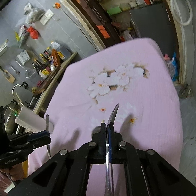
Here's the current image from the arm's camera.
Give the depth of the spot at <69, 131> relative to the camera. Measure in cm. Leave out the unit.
22.2
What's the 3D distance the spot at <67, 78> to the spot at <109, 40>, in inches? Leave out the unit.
47.2
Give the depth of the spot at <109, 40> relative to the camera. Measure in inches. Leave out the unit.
49.6
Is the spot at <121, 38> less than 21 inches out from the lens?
no
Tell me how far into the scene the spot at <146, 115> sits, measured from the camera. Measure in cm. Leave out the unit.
13.6
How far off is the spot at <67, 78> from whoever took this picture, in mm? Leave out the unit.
447
